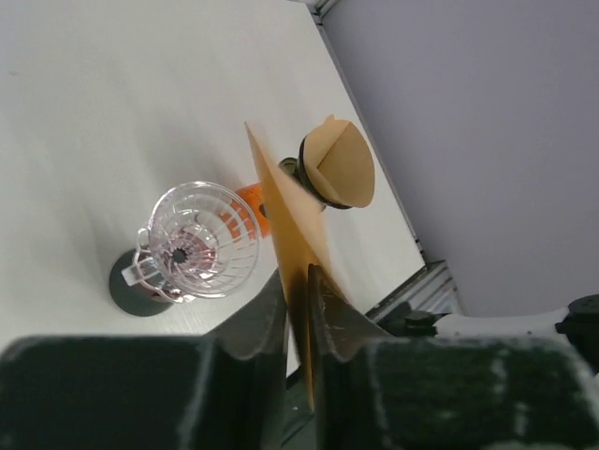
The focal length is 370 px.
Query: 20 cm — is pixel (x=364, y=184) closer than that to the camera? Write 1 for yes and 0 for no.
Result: 0
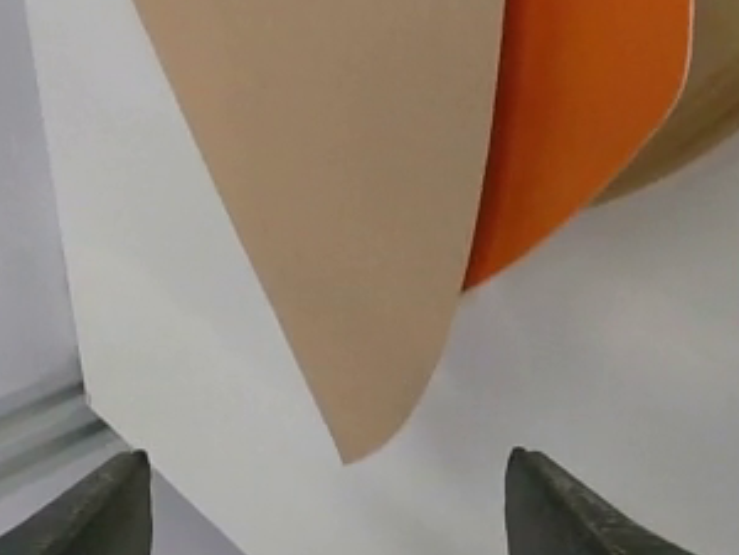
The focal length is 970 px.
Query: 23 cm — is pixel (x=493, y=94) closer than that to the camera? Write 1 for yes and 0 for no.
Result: 1
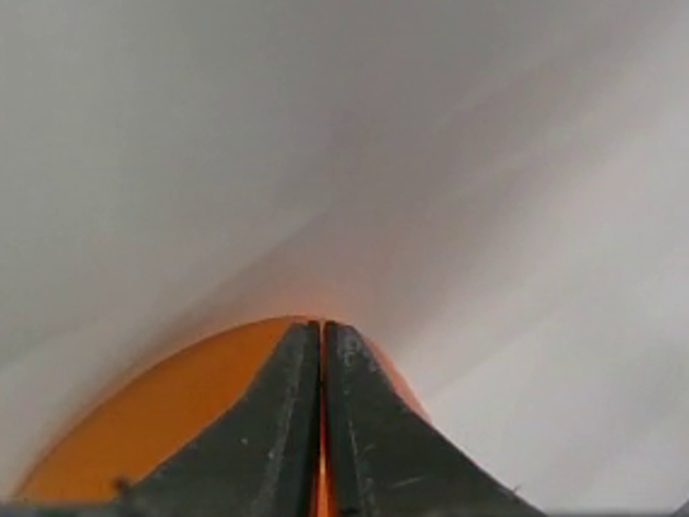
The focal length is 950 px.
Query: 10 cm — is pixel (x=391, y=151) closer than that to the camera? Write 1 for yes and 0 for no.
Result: 0
